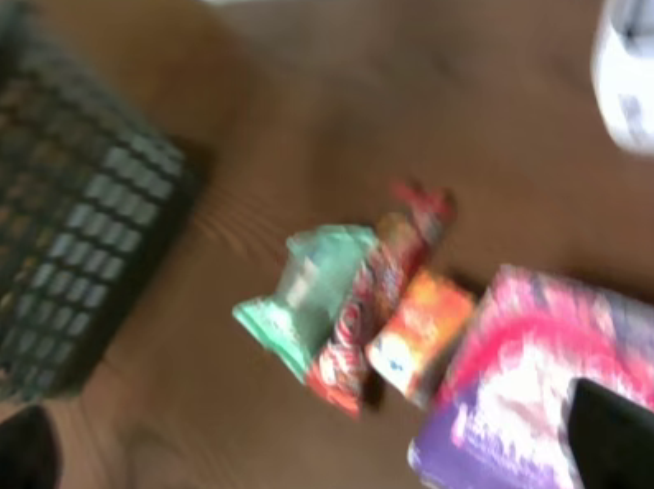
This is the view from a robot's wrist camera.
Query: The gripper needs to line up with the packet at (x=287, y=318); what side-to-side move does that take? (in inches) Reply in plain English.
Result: From here, 0.3 in to the left.
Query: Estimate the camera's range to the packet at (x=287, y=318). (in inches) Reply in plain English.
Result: Maybe 16.2 in.
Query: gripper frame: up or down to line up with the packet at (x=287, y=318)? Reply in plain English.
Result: Go down.
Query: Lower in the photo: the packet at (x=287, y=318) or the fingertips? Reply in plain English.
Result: In the photo, the fingertips appear lower than the packet at (x=287, y=318).
